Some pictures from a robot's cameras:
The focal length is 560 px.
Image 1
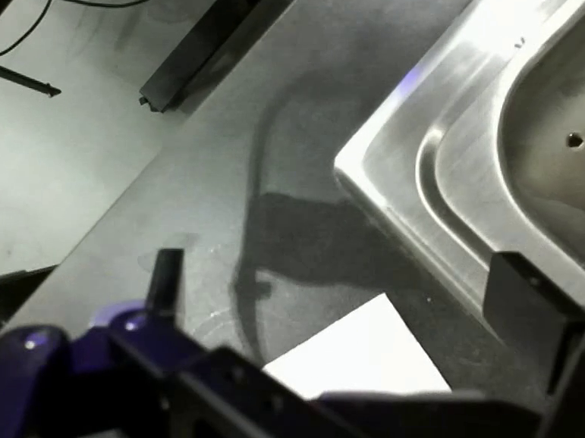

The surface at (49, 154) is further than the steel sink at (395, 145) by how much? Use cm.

93.2 centimetres.

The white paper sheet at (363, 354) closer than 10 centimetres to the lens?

No.

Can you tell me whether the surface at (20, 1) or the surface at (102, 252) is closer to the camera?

The surface at (102, 252).

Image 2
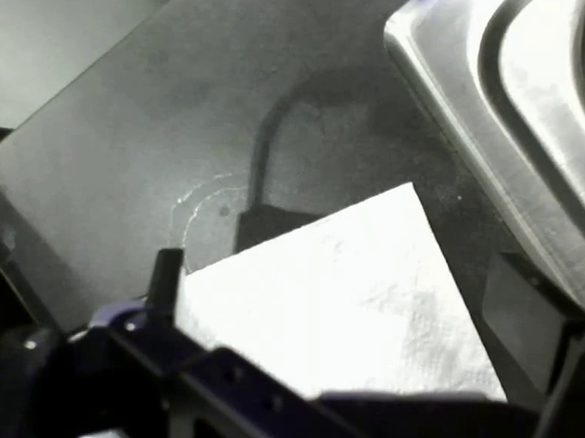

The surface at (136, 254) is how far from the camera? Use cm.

23.1 centimetres.

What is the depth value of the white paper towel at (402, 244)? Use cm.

21.9 centimetres.

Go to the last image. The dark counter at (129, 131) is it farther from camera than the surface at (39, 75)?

No.

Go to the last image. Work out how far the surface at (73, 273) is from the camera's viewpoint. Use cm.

23.5 centimetres.

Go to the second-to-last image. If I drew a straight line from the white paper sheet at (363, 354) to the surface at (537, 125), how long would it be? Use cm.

20.4 centimetres.

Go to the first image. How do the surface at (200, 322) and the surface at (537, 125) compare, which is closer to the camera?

The surface at (200, 322).

